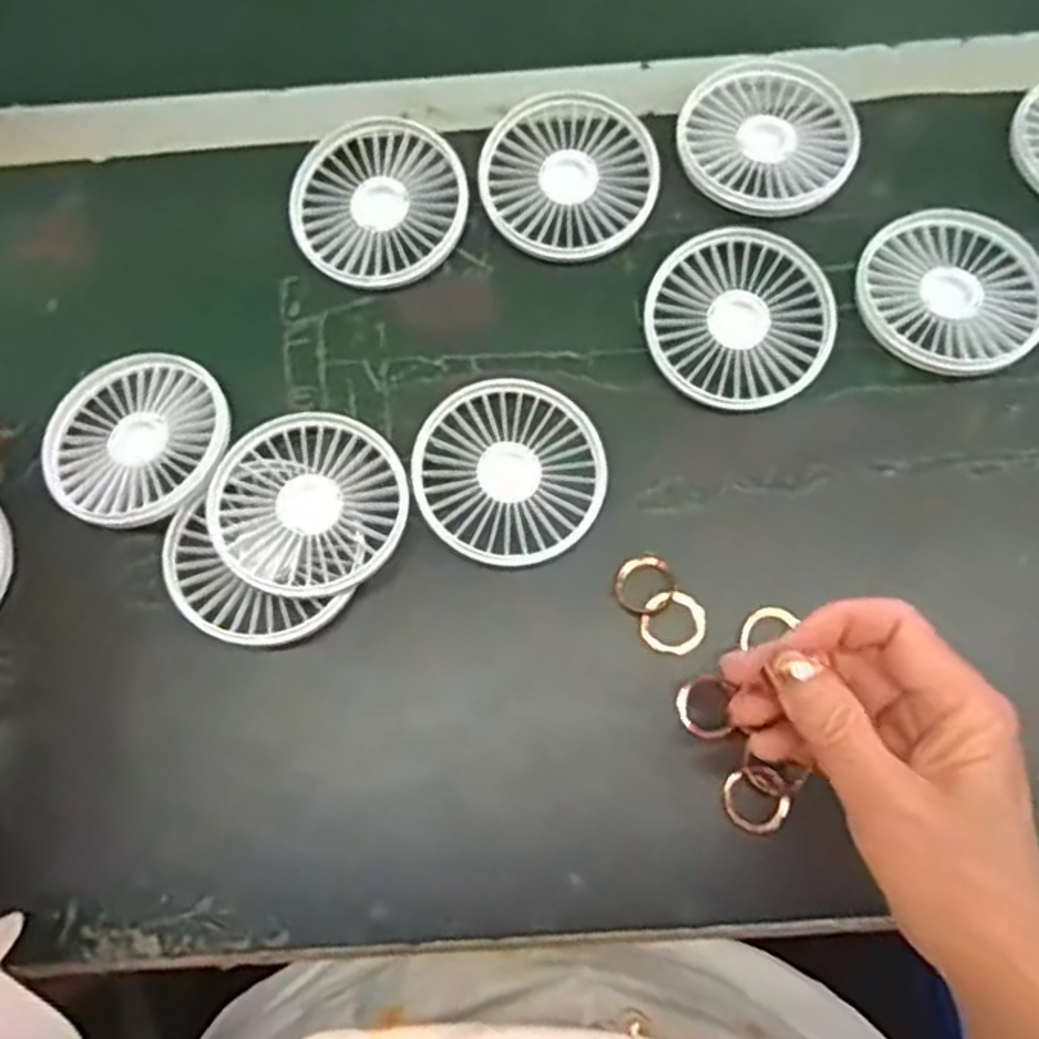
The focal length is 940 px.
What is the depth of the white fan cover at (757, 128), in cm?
47.7
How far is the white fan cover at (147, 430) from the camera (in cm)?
44.5
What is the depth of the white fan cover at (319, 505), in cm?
43.2
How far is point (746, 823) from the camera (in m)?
0.404
